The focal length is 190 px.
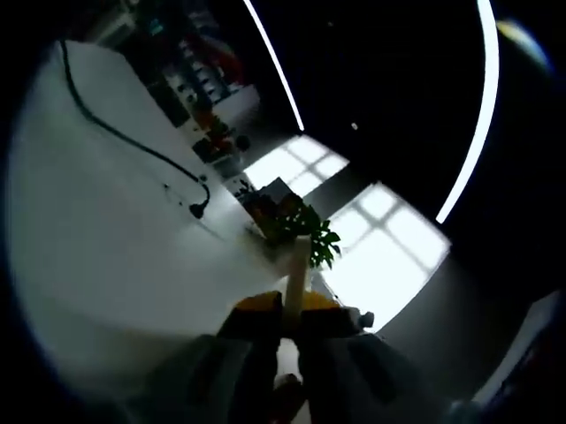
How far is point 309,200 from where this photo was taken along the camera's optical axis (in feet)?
10.271

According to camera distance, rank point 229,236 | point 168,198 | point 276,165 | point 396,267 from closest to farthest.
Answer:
1. point 168,198
2. point 229,236
3. point 396,267
4. point 276,165

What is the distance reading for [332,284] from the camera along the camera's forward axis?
7.449 ft

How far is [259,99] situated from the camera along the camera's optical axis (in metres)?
4.393

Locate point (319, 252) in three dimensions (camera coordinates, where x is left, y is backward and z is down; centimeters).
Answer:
(-16.3, -94.2, 22.7)

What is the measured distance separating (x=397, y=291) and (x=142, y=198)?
2.585m

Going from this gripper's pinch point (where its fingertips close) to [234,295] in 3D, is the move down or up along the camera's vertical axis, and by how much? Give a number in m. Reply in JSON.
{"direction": "down", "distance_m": 0.105}

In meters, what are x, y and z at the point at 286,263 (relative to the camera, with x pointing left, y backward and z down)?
(0.012, -0.870, 0.265)

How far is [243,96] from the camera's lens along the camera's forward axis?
4.120 meters

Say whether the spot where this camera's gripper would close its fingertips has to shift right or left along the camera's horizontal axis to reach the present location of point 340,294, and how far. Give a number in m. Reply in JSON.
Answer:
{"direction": "right", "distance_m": 0.685}

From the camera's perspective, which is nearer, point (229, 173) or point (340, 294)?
point (340, 294)

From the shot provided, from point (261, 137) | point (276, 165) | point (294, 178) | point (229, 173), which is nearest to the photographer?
point (229, 173)

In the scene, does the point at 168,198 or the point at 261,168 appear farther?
the point at 261,168

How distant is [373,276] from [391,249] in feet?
1.505

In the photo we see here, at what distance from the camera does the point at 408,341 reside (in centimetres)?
149.1

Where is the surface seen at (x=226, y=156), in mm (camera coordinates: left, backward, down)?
(854, -2397, -721)

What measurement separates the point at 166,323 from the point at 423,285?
2.683m

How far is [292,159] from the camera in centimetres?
389.9

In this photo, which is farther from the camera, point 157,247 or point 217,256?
point 217,256

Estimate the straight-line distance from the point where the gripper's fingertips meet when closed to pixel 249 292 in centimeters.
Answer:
29.1

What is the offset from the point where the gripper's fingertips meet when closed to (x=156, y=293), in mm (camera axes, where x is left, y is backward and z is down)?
(129, -12, 35)

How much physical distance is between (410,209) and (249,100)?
4542 mm

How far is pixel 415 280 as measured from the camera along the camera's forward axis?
1.886 meters

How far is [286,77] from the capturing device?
115.22 inches

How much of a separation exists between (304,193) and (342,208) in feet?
2.553

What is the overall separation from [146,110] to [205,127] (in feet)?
7.431

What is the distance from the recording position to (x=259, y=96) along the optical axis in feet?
14.253
